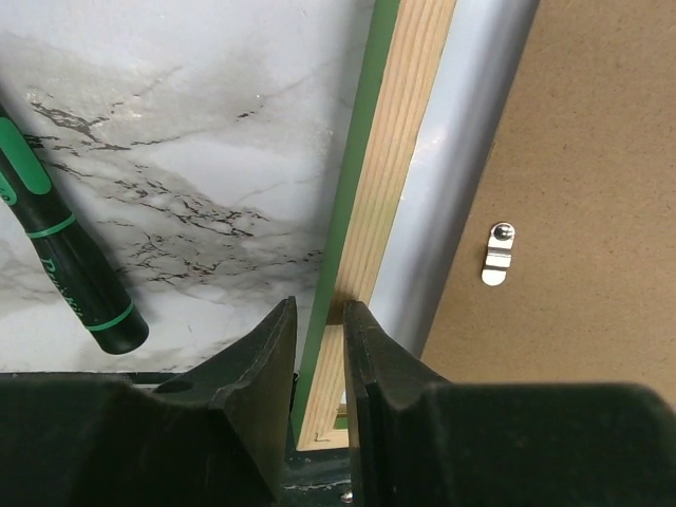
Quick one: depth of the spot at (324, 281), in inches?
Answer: 6.1 in
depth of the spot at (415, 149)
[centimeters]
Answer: 14.2 cm
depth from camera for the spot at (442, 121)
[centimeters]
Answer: 13.9 cm
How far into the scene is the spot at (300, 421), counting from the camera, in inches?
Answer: 7.3 in
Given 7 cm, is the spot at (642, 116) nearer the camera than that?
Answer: No
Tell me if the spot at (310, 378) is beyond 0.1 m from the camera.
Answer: Yes
